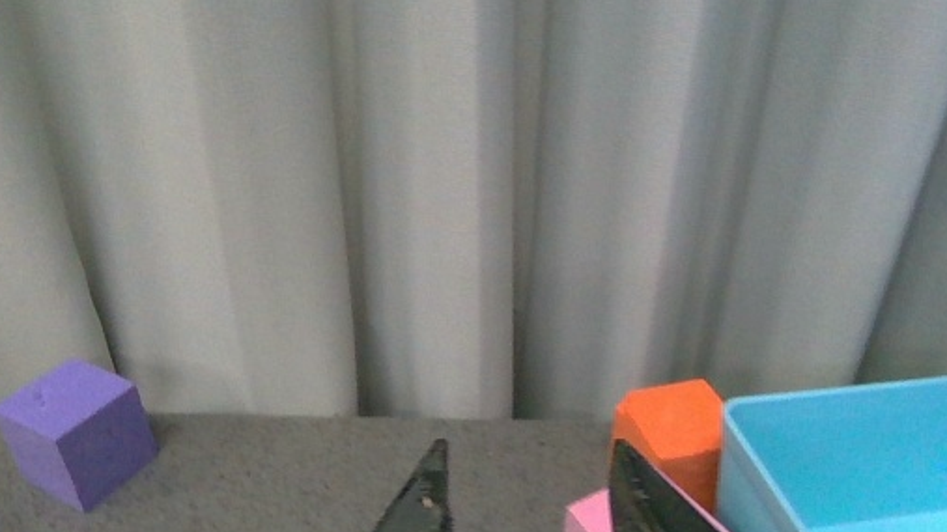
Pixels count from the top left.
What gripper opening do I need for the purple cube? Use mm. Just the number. 89
